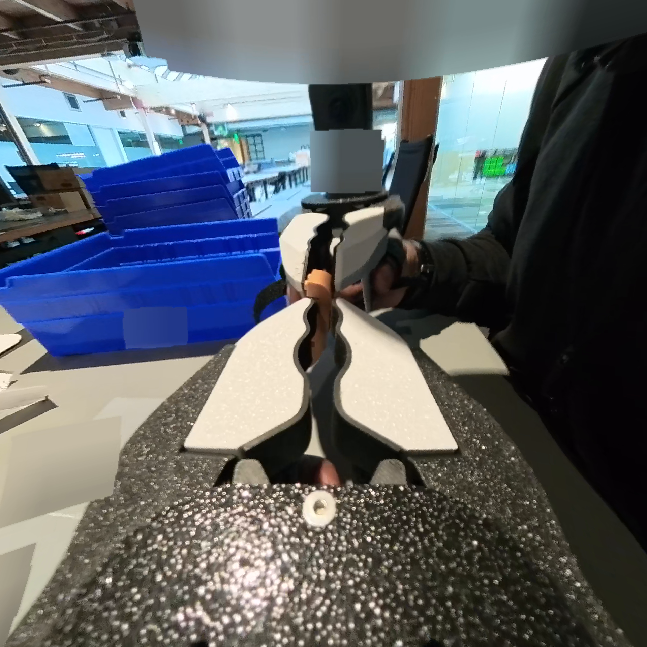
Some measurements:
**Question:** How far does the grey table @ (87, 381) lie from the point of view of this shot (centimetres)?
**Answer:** 27.7 centimetres

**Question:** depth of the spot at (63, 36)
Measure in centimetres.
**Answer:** 439.2 centimetres

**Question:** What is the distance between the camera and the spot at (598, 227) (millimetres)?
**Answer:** 163 millimetres

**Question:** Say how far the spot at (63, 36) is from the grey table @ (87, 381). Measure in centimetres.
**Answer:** 740.0 centimetres

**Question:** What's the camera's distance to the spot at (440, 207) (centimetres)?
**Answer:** 450.0 centimetres

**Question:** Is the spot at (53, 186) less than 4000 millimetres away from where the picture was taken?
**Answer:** yep

